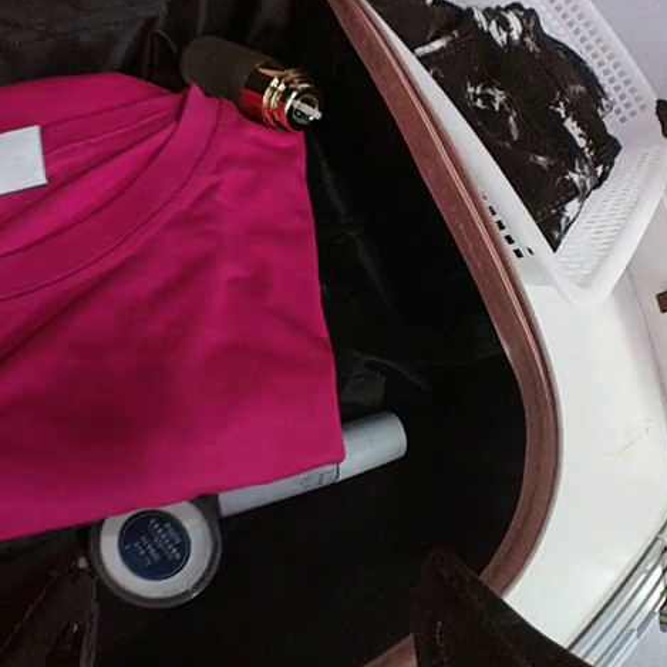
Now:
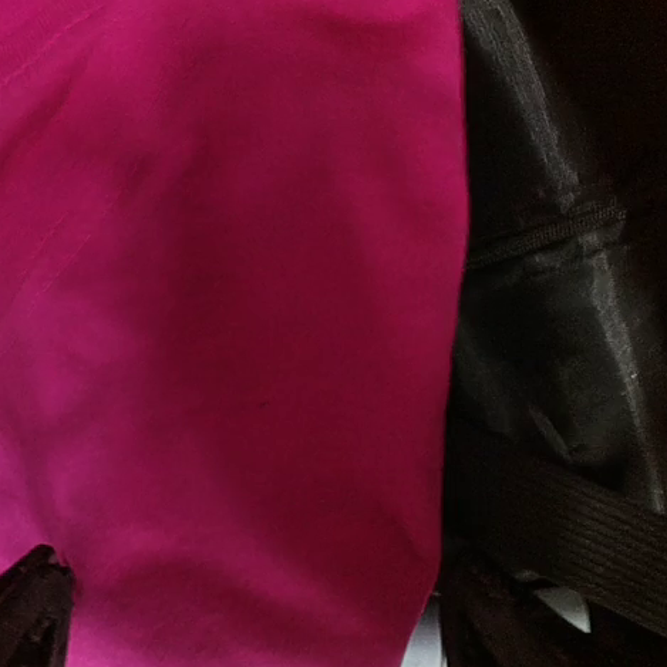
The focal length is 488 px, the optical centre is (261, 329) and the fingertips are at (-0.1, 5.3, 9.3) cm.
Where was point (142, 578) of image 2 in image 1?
[214, 356]
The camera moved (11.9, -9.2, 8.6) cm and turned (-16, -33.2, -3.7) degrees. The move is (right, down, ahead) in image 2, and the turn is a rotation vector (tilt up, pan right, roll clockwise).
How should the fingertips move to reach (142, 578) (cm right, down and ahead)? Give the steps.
Same point in image 1: (214, 356)
Lens distortion: large, but it has little effect on this depth
Corrected for the turn = (214, 356) rotated by (16, 33.2, 3.7) degrees = (525, 215)
Shift in x = 525 - 142 = 383 px
Pixels from centre = 525 - 261 = 264 px
Depth = (focal length * move right - pixels from centre * move ahead) / shift = (488 * 11.9 - 264 * 8.6) / 383 = (5807.2 - 2270.4) / 383 = 3536.8 / 383 = 9.2 cm
Right of the camera ~ -2.5 cm
Down from the camera ~ 5.3 cm
Offset = (right, down, depth) - fingertips = (-2.5, 5.3, 9.2) - (-0.1, 5.3, 9.3) = (-2.4, 0.0, -0.1) cm
Would the fingertips close on that exact spot? maybe
